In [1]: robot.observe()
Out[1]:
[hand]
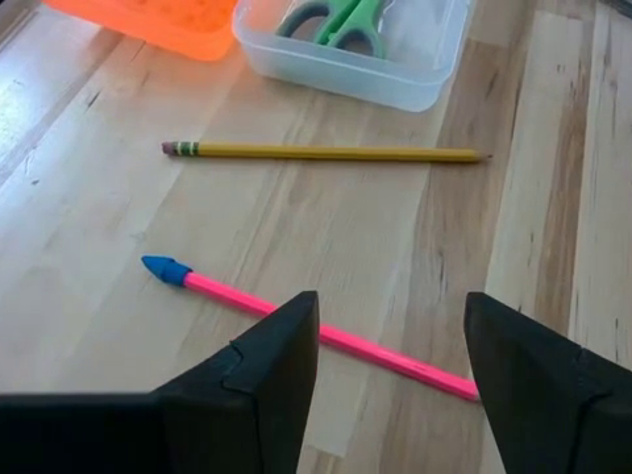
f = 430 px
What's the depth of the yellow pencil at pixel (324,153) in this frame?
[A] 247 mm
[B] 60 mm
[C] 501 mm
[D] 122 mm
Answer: [A] 247 mm
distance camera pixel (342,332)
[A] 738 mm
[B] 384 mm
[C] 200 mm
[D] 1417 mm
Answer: [C] 200 mm
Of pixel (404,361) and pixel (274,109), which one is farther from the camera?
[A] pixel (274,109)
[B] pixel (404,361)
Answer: [A] pixel (274,109)
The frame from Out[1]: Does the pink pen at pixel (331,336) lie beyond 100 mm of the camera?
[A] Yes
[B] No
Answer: [A] Yes
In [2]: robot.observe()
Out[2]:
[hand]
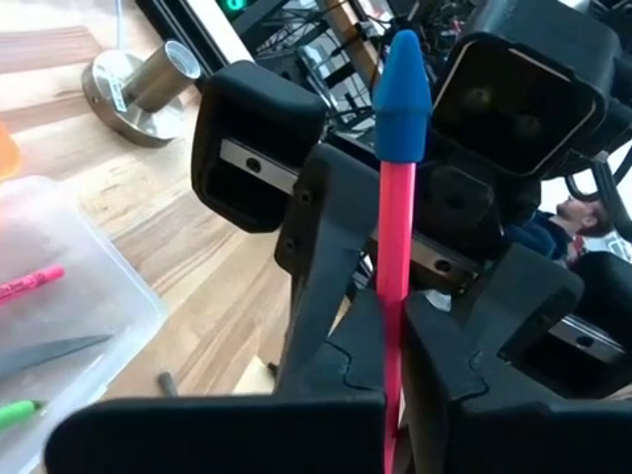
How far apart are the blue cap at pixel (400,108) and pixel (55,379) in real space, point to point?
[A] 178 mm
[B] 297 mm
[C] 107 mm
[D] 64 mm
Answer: [B] 297 mm
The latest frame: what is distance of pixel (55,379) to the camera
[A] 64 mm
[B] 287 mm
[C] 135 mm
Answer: [B] 287 mm
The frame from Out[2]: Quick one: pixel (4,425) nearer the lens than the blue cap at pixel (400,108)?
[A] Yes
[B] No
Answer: [B] No
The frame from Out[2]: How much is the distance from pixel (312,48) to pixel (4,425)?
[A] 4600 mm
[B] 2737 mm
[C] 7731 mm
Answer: [B] 2737 mm
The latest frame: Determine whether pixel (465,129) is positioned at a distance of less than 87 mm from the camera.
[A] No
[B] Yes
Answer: [A] No
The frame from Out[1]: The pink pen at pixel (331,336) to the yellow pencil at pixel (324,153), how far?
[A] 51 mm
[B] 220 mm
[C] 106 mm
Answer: [C] 106 mm
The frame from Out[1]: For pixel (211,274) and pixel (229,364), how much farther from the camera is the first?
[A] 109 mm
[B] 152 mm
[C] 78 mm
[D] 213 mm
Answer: [B] 152 mm
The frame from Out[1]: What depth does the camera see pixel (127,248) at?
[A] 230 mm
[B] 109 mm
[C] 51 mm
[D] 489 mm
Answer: [A] 230 mm
